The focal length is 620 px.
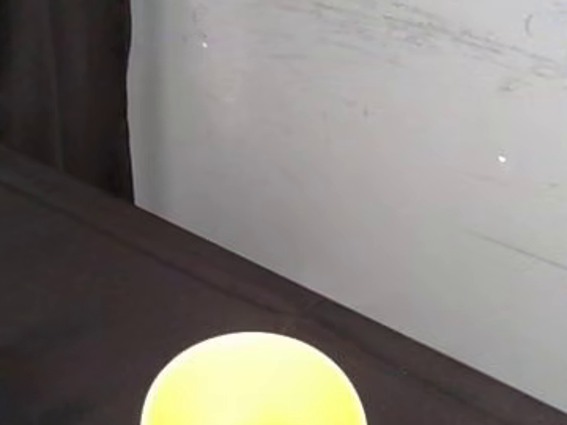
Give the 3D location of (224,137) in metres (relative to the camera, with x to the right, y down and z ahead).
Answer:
(-0.083, -0.102, 0.869)

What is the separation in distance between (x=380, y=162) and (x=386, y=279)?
5.98 inches

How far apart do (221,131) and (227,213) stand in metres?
0.12

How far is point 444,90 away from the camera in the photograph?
66.4 centimetres

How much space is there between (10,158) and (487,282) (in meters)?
0.55

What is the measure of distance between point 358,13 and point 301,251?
317 millimetres

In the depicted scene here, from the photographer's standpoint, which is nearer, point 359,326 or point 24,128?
point 359,326

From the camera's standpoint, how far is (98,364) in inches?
16.13

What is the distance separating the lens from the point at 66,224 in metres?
0.56

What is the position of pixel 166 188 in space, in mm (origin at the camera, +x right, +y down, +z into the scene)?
(-188, -38, 988)

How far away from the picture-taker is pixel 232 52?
0.81 metres

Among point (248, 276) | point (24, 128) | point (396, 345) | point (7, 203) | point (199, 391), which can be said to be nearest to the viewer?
point (199, 391)

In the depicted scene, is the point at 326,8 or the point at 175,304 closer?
the point at 175,304

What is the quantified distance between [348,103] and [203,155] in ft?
0.84

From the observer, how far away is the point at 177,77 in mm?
882

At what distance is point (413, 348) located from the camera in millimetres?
454

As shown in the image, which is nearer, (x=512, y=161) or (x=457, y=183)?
(x=512, y=161)

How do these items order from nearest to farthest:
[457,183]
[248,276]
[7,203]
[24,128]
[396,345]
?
[396,345] → [248,276] → [7,203] → [457,183] → [24,128]

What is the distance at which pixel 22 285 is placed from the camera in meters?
0.48

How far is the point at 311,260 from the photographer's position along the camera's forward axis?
33.76 inches

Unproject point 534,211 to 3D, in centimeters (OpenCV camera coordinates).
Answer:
(24.9, 0.1, 65.2)

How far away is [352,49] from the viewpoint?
708mm

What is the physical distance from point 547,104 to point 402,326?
0.32 m
